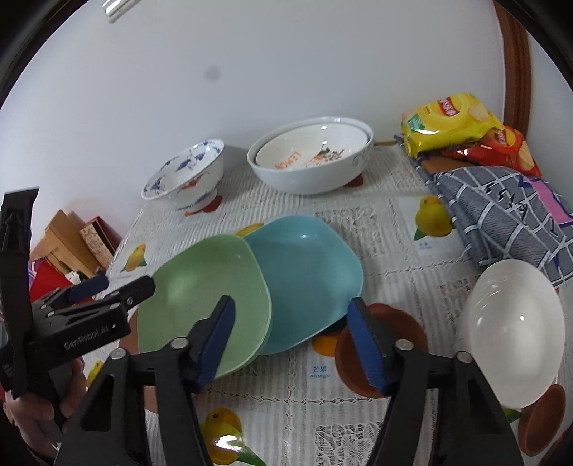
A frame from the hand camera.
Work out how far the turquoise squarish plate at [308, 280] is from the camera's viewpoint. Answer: 22.6 centimetres
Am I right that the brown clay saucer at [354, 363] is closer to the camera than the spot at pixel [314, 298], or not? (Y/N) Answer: Y
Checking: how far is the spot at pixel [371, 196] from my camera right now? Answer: 28.4 centimetres
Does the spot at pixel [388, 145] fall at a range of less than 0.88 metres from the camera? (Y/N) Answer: Y
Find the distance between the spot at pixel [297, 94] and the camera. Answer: 34.6 centimetres
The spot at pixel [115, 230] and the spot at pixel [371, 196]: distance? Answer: 81.6 centimetres
